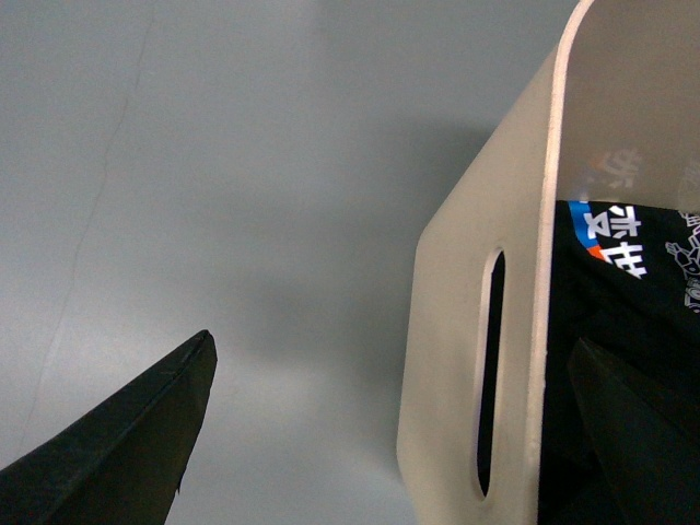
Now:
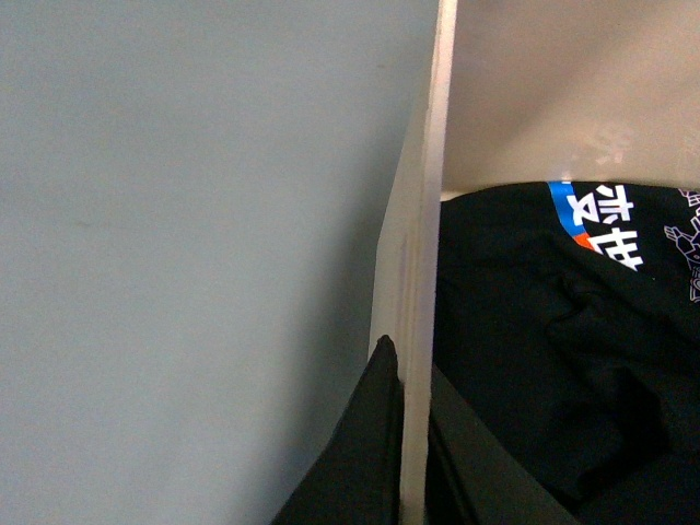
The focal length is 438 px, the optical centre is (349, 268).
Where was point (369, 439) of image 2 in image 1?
on the gripper
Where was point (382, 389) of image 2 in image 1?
on the gripper
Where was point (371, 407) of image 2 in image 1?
on the gripper
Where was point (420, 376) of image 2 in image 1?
on the gripper
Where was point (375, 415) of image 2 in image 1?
on the gripper
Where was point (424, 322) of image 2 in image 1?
moved
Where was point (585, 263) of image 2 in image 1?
moved
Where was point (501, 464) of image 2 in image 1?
on the gripper
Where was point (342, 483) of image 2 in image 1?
on the gripper
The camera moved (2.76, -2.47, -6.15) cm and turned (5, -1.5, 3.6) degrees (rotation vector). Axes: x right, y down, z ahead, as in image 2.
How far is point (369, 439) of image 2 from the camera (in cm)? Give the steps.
In image 1: it moves with the camera, so can't triangulate
Depth ≈ 6.7 cm
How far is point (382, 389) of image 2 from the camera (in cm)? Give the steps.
In image 1: it moves with the camera, so can't triangulate
Depth ≈ 7.8 cm
